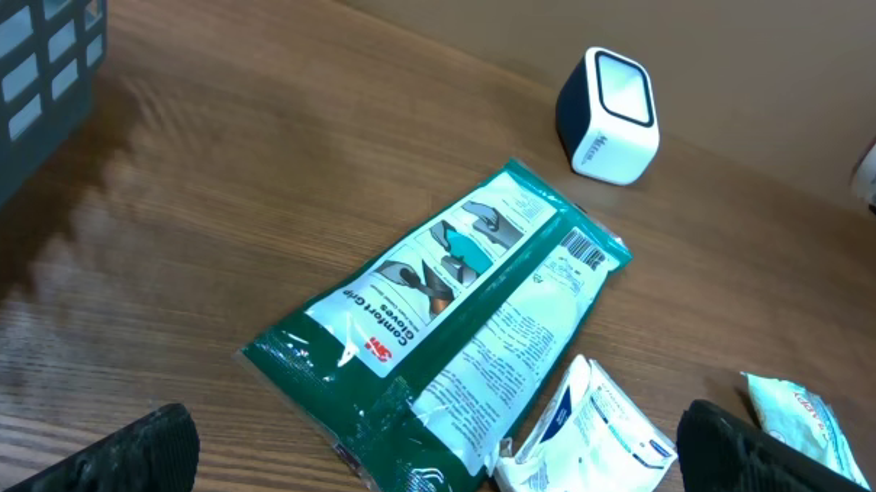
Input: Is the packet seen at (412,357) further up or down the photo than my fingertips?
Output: Up
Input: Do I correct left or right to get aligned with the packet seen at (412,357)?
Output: Left
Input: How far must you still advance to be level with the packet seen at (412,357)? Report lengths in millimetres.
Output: About 149mm
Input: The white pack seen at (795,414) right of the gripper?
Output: Yes
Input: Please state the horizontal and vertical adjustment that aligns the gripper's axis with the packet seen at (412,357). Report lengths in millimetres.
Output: 15mm to the left / 97mm down
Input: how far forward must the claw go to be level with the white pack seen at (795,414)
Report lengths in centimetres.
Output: About 18.7cm
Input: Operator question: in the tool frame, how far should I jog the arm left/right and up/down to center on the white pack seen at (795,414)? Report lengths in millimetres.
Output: 260mm to the right / 177mm down
